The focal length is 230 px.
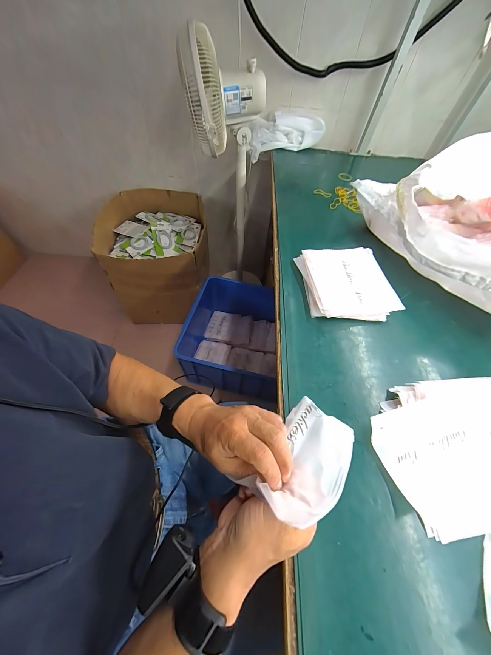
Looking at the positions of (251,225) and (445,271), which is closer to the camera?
(445,271)

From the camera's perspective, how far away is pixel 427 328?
0.50 metres

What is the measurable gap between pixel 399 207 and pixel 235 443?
2.118 ft

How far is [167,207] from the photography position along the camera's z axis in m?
1.28

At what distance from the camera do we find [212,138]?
0.72 meters

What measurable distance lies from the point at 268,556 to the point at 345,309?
407mm

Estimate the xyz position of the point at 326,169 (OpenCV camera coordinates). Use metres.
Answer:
(0.336, -0.652, 0.963)

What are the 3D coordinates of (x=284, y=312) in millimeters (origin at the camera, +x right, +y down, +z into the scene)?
(80, -31, 484)

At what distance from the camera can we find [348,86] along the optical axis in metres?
0.87

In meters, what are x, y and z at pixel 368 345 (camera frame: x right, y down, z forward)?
(0.241, 0.034, 0.457)

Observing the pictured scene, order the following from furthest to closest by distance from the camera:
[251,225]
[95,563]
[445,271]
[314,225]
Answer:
[251,225] > [314,225] > [445,271] > [95,563]

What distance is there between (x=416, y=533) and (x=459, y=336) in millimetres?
391

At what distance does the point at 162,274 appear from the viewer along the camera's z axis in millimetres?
1006

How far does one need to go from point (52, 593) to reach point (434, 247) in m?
0.72

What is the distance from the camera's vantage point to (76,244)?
1.55m

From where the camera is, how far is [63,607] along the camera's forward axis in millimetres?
195

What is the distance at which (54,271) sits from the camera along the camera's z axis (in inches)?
59.73

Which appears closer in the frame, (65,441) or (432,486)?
(65,441)

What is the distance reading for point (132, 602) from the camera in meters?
0.27

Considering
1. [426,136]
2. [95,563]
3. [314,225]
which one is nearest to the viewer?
[95,563]

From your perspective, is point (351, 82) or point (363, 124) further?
point (363, 124)

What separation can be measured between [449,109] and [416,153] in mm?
147

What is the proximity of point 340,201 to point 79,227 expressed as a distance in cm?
155.3
